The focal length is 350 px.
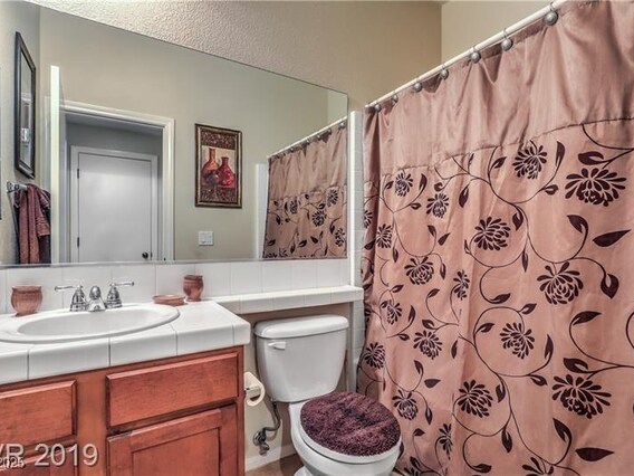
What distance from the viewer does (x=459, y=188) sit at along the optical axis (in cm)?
142

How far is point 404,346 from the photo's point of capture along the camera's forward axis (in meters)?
1.64

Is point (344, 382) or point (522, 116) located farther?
point (344, 382)

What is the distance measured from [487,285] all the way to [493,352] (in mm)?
241

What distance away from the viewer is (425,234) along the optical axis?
1.57 meters

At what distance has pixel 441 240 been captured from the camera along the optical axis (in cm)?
149

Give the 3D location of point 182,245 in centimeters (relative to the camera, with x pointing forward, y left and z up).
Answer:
(155, 59, -3)

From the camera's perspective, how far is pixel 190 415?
0.98 meters

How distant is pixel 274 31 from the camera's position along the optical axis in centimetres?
180

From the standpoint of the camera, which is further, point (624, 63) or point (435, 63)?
point (435, 63)

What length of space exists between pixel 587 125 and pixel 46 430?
1641 millimetres

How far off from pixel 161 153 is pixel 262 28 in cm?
84

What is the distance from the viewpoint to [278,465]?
171cm

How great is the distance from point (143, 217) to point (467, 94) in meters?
1.41

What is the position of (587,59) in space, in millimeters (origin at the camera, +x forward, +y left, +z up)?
(1045, -809, 532)

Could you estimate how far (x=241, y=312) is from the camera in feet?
4.98

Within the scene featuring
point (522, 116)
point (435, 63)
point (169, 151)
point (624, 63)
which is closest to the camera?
point (624, 63)

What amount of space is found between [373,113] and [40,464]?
187cm

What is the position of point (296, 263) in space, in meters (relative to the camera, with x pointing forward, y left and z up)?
(1.82, 0.11, -0.13)

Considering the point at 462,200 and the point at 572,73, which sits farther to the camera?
the point at 462,200

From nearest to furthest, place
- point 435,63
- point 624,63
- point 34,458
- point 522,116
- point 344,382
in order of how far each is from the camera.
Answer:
1. point 34,458
2. point 624,63
3. point 522,116
4. point 344,382
5. point 435,63

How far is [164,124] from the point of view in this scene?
152 centimetres

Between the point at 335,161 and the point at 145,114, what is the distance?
95 centimetres
